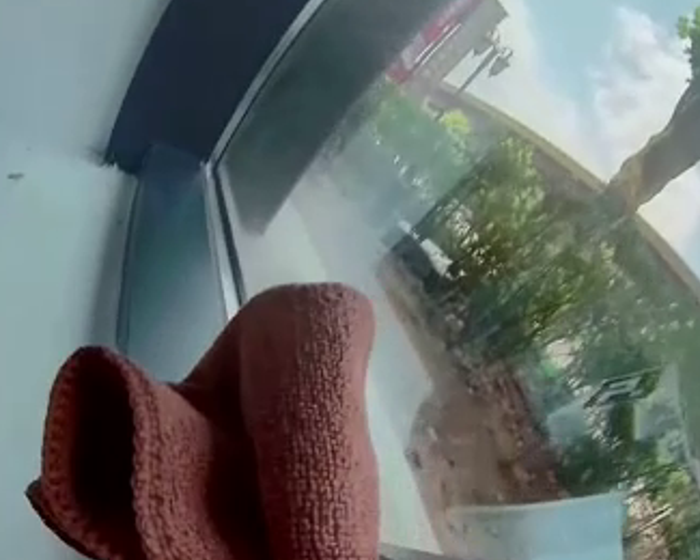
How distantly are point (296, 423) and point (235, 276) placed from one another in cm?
21.3

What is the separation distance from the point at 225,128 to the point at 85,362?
1.298 feet

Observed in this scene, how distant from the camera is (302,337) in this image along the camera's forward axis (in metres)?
0.065

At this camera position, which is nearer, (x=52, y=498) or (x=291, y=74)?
(x=52, y=498)

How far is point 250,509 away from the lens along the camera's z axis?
6.0 cm

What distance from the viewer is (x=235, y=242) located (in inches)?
11.46

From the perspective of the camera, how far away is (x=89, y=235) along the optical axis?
263 millimetres

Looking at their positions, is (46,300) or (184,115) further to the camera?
(184,115)

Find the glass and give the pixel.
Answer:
(599, 222)

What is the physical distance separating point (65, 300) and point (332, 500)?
269mm

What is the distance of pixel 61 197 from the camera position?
10.62 inches

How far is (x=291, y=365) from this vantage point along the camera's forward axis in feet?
0.206

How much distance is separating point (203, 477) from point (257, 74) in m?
0.425

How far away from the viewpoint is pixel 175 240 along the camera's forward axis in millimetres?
267

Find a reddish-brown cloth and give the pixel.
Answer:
(255, 502)

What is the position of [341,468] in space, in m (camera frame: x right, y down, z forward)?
(-0.001, 0.036, 0.056)

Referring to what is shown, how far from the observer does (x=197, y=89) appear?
34.8 centimetres

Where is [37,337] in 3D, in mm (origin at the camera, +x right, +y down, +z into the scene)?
(-218, 25, 170)

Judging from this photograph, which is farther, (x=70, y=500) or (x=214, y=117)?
(x=214, y=117)
